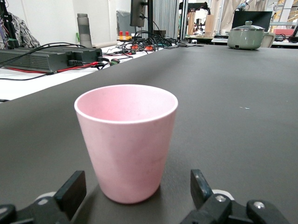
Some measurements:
[request] how much sideways and how much vertical for the gripper to target the cup at [127, 140]
Answer in centimetres. Number only. Use signs: + is right and down.
[reply] -0.4, -5.0
[request] So how far away from us is the cup at [127, 140] in this picture, in centimetres? Number only.
[reply] 11.2
